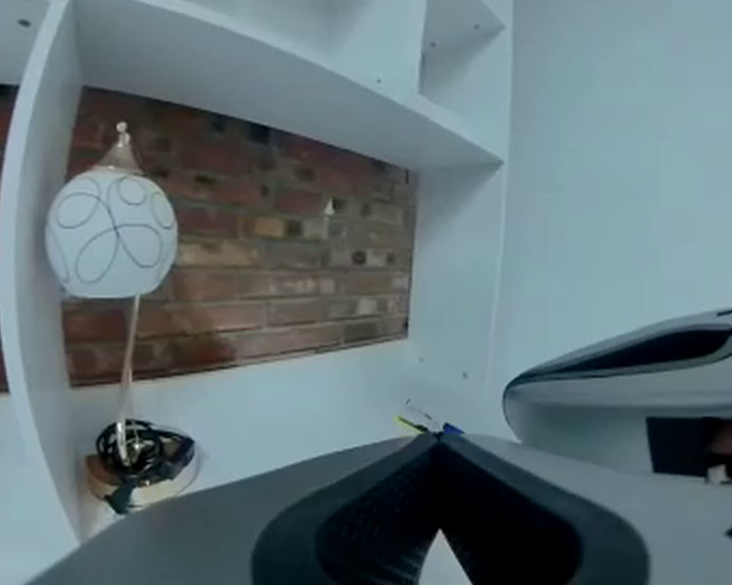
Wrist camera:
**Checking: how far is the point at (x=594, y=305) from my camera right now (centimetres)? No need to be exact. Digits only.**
52

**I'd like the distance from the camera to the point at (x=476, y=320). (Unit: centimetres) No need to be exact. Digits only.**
68

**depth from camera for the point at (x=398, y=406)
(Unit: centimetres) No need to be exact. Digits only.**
62

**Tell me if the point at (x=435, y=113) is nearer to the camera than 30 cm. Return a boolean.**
false

